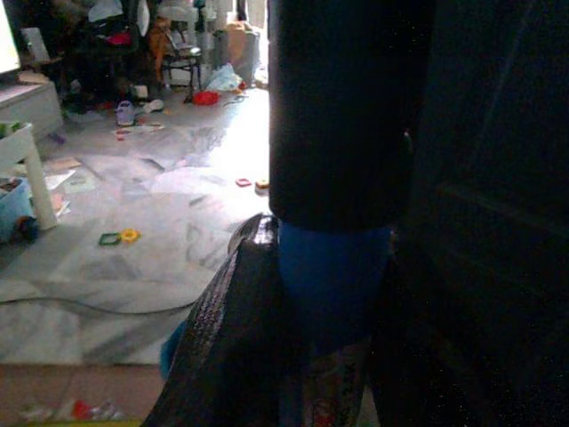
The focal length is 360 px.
camera to the point at (x=474, y=59) distance pls
A) 286 millimetres
B) 159 millimetres
C) 517 millimetres
Answer:
C
The point at (x=278, y=301) vs the point at (x=523, y=76), which is nearer the lens?
A) the point at (x=523, y=76)
B) the point at (x=278, y=301)
Answer:
B
Compare the depth of the point at (x=100, y=413) and the point at (x=32, y=159); which is closer to the camera?
A) the point at (x=32, y=159)
B) the point at (x=100, y=413)
Answer:
B
The point at (x=500, y=167) is how far from the camera?
A) 535 millimetres
B) 291 millimetres
Answer:
A
In this picture, how far from the camera is the point at (x=133, y=401)?
A) 1491 millimetres
B) 855 millimetres
Answer:
B
